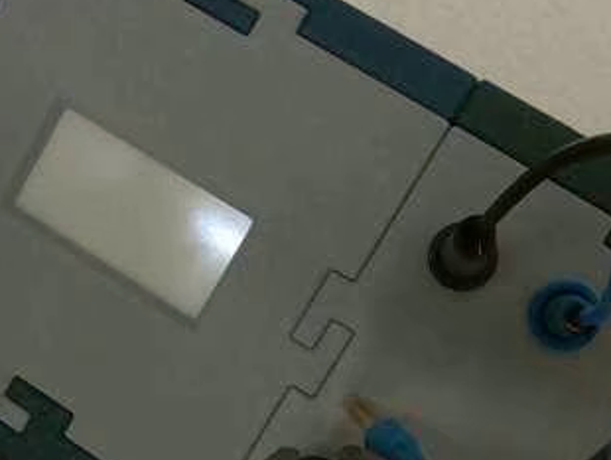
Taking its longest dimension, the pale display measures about 5 cm.
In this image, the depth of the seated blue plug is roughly 16 cm.
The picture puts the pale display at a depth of 18 cm.
